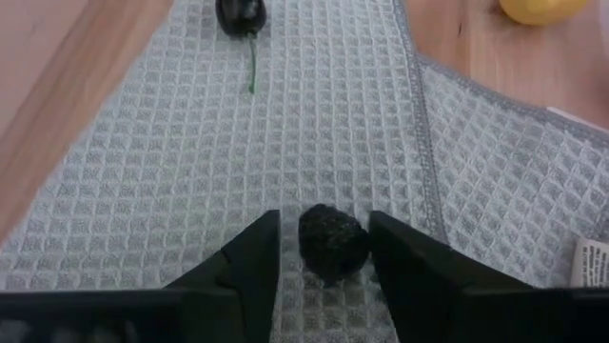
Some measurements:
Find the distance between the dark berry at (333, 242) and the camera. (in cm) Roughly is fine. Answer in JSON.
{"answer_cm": 10}
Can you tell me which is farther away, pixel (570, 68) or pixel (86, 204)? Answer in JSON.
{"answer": "pixel (570, 68)"}
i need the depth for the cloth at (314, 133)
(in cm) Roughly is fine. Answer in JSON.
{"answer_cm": 13}
